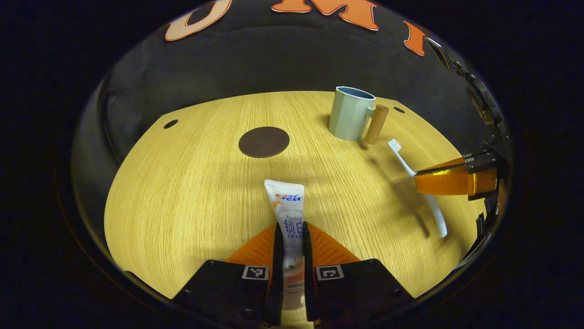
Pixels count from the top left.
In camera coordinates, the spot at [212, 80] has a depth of 39.5 cm.
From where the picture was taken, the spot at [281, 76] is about 44.7 cm away.
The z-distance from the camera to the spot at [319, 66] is 41.8 cm.
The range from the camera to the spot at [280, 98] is 45.3 cm.
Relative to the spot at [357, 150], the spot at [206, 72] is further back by 8.6 cm.
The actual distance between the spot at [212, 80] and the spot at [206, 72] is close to 4.8 cm.
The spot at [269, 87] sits 48.4 cm from the camera.
